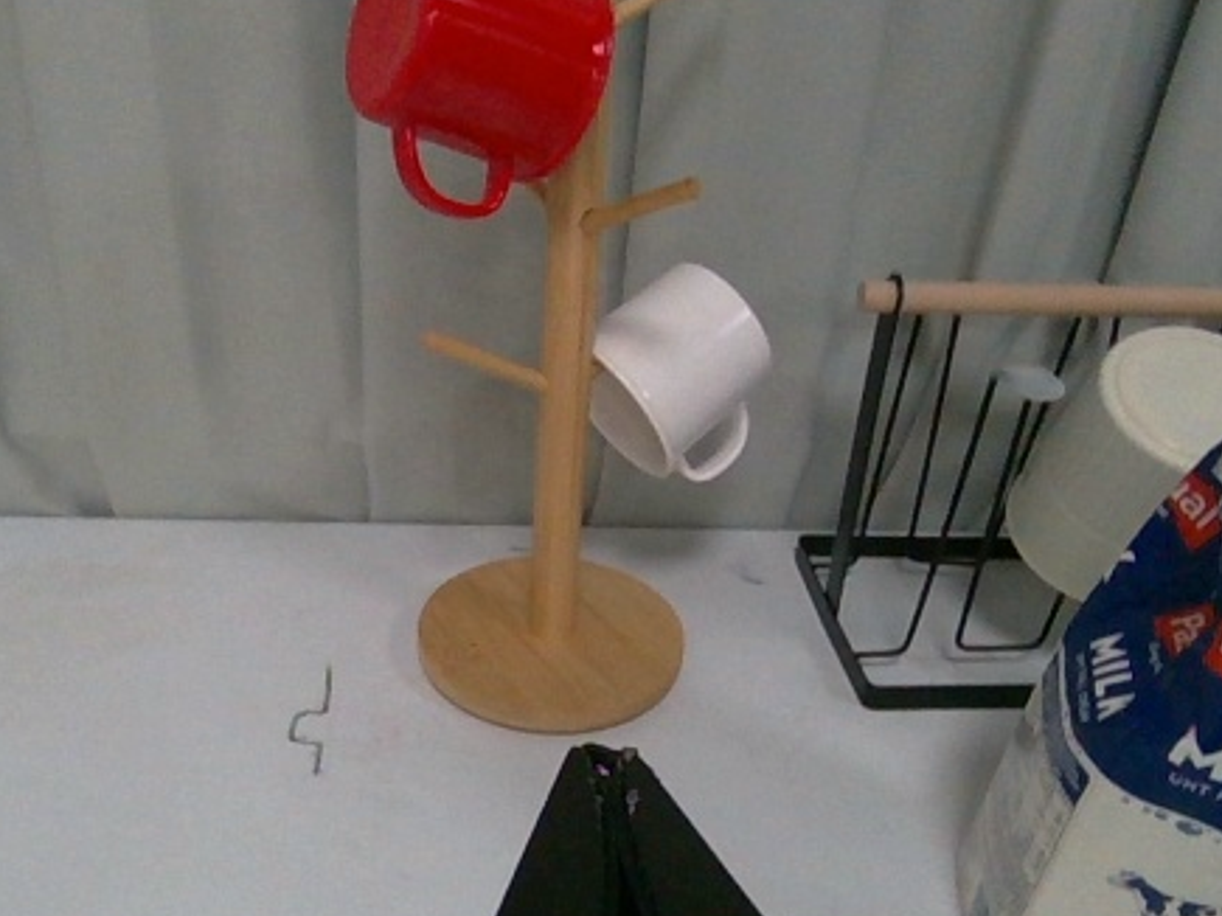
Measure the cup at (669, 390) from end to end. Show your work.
Actual span ≈ 8.9 cm
Endpoints: (646, 470), (706, 271)
Span in pixels = √((706 - 646)² + (470 - 271)²) = 208 px
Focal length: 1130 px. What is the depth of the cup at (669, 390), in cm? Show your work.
Depth = focal length × actual span / span in pixels = 1130 × 8.9 / 208 = 48.4 cm
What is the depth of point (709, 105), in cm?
47.9
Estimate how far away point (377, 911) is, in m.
0.407
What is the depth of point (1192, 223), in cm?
52.2
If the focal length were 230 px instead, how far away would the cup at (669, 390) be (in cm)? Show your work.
Depth = focal length × actual span / span in pixels = 230 × 8.9 / 208 = 9.8 cm
